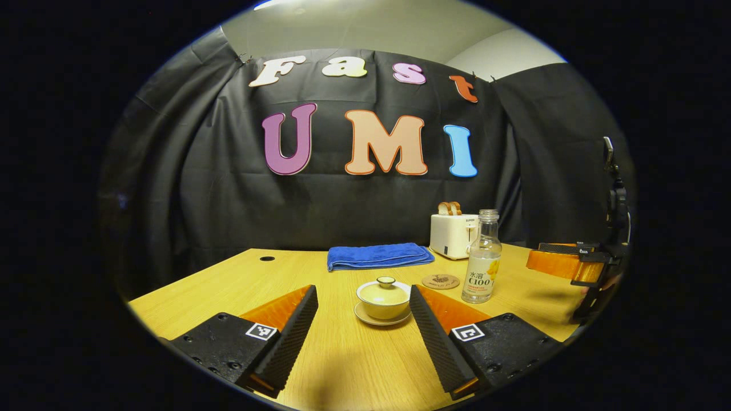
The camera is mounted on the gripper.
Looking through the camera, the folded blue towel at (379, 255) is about 570 mm away.
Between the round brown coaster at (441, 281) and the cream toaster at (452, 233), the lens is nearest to the round brown coaster.
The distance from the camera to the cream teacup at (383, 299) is 228 mm.
